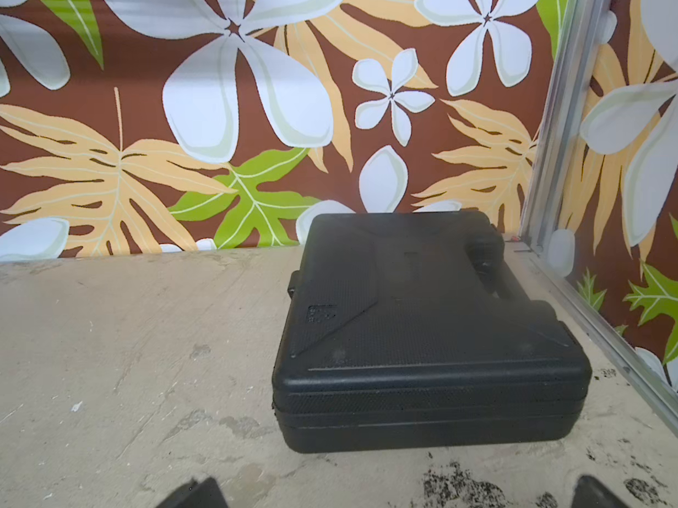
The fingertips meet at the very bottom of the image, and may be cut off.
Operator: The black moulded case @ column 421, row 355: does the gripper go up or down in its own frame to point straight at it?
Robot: down
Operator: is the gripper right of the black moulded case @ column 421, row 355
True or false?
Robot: False.
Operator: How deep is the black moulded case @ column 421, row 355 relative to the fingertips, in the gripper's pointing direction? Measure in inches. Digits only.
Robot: 4.6
